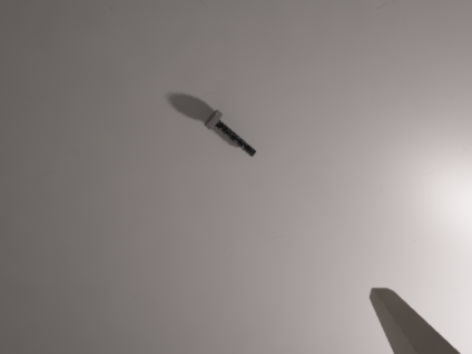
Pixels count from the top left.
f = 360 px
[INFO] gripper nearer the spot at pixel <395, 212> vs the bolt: the bolt
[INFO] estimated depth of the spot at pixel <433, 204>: 0.391 m
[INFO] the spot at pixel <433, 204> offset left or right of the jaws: 0.248 m right
